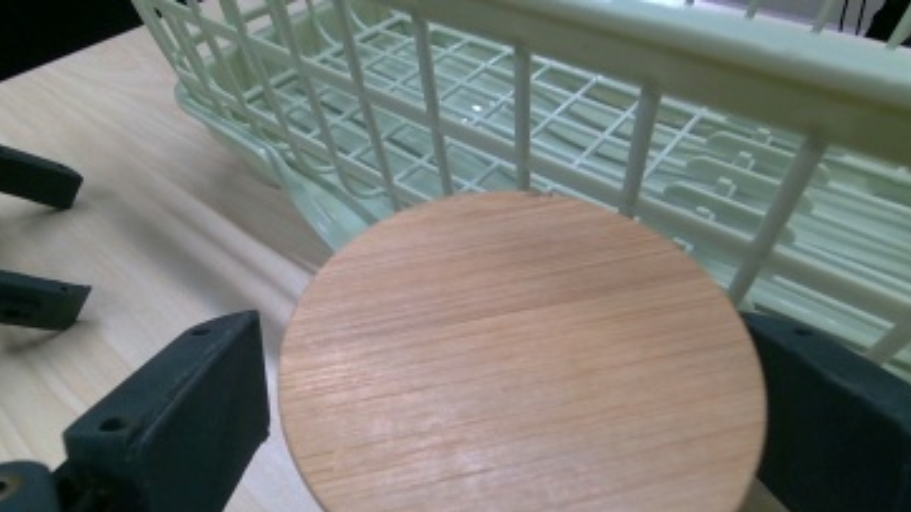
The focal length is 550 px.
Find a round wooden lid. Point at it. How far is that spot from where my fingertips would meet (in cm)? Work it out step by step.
Where the fingertips would meet: at (486, 334), depth ≈ 11.2 cm
Round wooden lid: at (521, 389), depth ≈ 7.5 cm
Forward = object depth - fingertip depth = 7.5 - 11.2 = -3.7 cm
Right of the fingertips ≈ 0.2 cm
Down from the fingertips ≈ 0.5 cm
Straight-line distance = √(forward² + right² + down²) = √((-3.7)² + 0.2² + 0.5²) = 3.7 cm
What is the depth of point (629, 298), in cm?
8.4
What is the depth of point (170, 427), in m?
0.067
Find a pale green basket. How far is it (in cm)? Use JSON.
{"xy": [692, 76], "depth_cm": 9.3}
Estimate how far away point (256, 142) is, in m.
0.254
